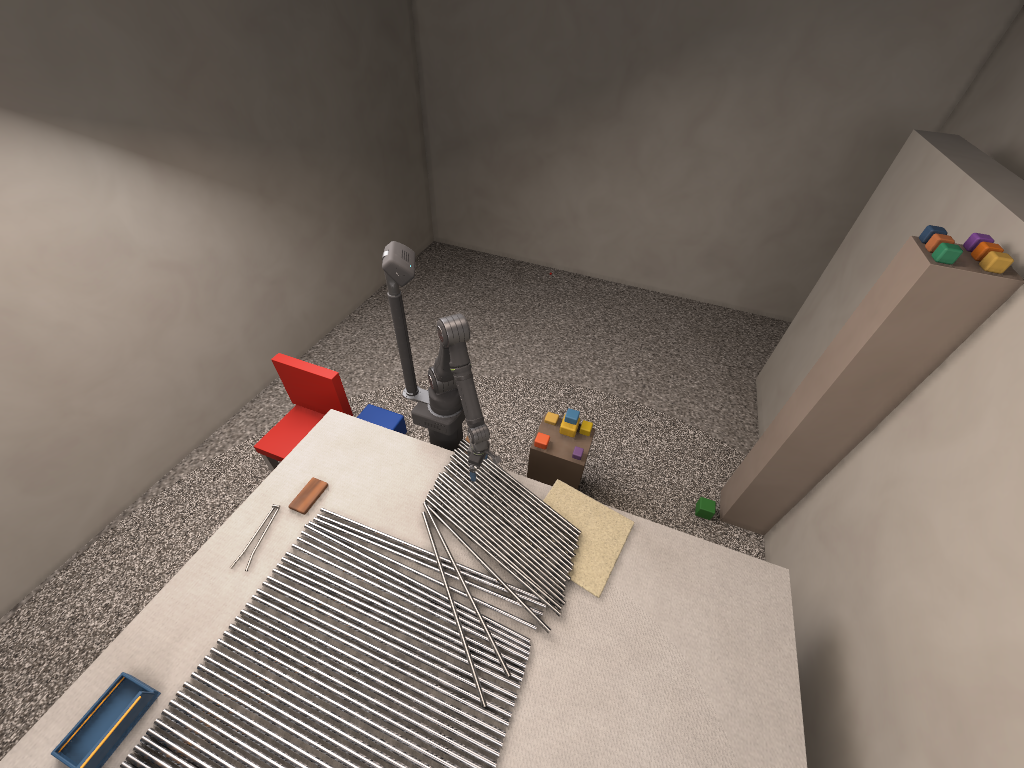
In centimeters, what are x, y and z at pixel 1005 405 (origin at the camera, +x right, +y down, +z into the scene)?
(143.0, 6.2, 121.5)

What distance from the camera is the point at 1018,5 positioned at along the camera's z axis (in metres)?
2.396

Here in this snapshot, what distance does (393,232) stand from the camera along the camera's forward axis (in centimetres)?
410.2

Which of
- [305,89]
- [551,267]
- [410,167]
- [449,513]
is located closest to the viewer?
[449,513]

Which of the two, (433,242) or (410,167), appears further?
(433,242)

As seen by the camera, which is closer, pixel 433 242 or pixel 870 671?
pixel 870 671

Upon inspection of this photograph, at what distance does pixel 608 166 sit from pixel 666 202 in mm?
607

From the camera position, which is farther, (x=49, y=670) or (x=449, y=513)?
(x=49, y=670)

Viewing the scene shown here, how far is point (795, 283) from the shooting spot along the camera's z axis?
12.423ft

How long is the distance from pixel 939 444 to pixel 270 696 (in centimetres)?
228.3

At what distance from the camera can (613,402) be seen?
3.179 meters

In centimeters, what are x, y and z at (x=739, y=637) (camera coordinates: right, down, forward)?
(77.7, 86.6, 143.2)

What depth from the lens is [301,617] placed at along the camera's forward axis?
4.659ft

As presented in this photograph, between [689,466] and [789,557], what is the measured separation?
2.558 ft

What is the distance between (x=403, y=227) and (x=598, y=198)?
76.29 inches

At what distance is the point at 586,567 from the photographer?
1.567 metres

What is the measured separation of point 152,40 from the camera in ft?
6.332

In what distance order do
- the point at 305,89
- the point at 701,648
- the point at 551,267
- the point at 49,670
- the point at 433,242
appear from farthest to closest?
the point at 433,242 > the point at 551,267 > the point at 305,89 > the point at 49,670 > the point at 701,648

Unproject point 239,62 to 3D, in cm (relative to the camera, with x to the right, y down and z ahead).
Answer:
(-150.4, -177.5, 231.4)

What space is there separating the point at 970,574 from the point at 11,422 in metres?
3.562

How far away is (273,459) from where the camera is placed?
2450 millimetres

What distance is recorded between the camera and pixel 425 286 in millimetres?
4204

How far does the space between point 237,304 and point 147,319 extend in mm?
536
